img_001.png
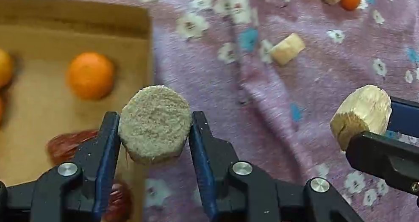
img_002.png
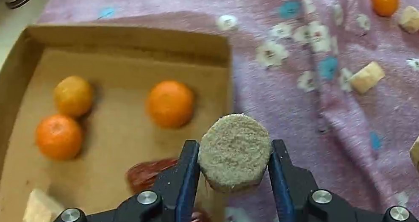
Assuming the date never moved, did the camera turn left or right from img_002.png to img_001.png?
right
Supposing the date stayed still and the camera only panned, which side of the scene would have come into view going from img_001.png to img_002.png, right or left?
left
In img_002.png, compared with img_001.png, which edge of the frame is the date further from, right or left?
left
